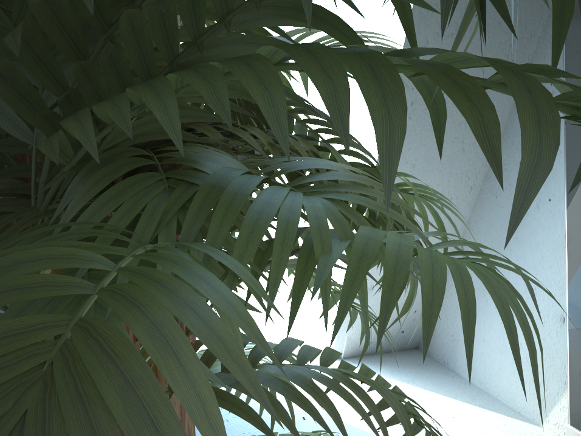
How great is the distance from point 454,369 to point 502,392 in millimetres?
338

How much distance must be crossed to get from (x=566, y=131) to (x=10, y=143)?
1535 millimetres

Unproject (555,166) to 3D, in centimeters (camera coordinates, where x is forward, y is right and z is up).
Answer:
(160, 79, 15)

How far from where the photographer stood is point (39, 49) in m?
0.29

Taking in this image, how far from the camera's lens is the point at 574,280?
1.56 meters

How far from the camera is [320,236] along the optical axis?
28 cm

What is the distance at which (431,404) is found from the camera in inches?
77.1

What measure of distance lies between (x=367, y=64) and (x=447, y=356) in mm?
2321

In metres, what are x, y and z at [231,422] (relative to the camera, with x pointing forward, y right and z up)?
(1.89, -0.21, -0.72)

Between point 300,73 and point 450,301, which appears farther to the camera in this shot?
point 450,301

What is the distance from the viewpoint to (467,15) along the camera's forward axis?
0.81ft

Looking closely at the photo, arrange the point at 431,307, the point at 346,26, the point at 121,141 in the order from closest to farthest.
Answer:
1. the point at 431,307
2. the point at 346,26
3. the point at 121,141

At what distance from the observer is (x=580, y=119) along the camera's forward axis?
0.19 meters

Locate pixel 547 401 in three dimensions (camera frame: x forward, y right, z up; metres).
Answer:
(1.70, 0.82, -0.58)

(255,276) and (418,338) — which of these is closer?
(255,276)

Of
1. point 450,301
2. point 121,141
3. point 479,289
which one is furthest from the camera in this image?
point 450,301

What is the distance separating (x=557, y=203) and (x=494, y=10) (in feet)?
1.95

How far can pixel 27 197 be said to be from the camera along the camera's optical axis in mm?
471

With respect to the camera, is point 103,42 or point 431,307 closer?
point 431,307

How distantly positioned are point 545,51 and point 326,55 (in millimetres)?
1668

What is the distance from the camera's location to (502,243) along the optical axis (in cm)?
189

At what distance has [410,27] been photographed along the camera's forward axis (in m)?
0.28

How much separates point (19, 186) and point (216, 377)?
0.84 ft
